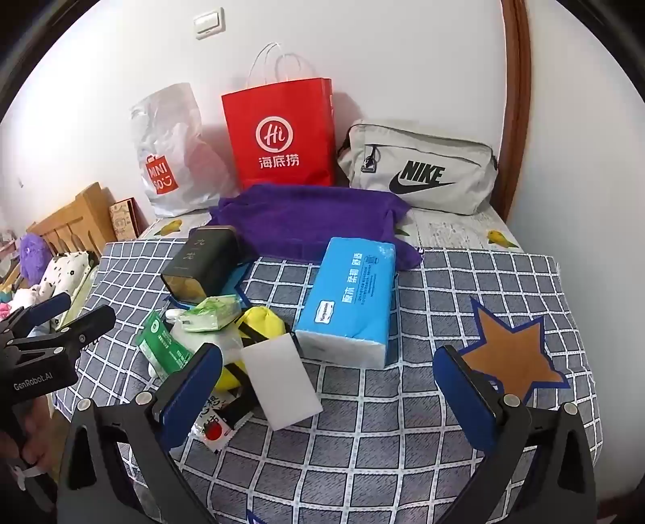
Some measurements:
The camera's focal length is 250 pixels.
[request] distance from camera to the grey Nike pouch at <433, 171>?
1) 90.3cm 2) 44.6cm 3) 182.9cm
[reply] 2)
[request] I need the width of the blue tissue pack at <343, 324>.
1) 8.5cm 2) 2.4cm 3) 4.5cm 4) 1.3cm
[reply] 1)
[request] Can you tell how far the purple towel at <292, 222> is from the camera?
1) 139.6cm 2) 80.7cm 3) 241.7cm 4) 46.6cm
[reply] 4)
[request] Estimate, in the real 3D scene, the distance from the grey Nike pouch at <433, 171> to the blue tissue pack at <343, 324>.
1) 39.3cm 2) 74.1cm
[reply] 1)
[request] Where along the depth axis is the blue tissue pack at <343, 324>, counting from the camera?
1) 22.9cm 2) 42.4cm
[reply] 1)
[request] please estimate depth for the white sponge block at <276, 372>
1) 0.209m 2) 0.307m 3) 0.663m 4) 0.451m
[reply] 1)
